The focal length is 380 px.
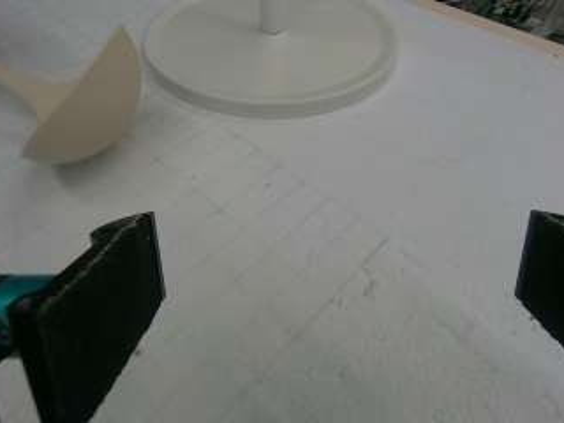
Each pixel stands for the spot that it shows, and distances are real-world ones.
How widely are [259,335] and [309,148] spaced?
12.3 cm

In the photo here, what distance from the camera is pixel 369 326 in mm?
167

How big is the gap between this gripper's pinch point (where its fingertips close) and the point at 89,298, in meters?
0.065

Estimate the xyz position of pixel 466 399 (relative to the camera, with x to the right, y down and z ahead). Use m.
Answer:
(0.072, 0.074, 0.147)

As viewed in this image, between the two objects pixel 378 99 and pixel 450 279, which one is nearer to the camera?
pixel 450 279

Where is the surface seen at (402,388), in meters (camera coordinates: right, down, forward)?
(0.048, 0.070, 0.150)

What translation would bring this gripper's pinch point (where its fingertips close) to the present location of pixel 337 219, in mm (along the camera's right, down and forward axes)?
(16, -2, 93)

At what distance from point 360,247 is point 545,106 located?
7.65 inches

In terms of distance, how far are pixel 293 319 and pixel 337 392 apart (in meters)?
0.035

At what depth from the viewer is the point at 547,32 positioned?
153.5cm

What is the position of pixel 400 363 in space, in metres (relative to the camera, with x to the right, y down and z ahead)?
(0.049, 0.063, 0.156)

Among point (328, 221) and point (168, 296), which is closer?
point (168, 296)

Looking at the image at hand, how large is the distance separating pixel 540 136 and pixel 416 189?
106 millimetres

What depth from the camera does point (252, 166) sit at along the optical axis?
0.759 feet

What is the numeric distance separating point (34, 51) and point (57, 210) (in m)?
0.187

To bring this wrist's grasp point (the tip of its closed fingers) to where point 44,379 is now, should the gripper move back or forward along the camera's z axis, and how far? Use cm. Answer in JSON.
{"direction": "back", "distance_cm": 5.4}

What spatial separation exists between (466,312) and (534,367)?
33 millimetres

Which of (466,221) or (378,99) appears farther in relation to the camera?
(378,99)

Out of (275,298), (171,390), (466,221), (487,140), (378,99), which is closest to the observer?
(171,390)

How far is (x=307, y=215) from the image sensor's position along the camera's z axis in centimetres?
20.7

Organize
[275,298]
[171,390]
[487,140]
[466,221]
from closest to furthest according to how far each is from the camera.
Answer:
[171,390], [275,298], [466,221], [487,140]

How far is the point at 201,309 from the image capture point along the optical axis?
17.3 cm

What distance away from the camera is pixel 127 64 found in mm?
214

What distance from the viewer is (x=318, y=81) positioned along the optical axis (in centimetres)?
27.0

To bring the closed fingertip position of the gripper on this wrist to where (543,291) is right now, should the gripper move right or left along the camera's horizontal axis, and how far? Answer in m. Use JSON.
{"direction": "right", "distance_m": 0.043}

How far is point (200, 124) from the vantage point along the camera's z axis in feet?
0.843

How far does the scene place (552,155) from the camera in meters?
0.236
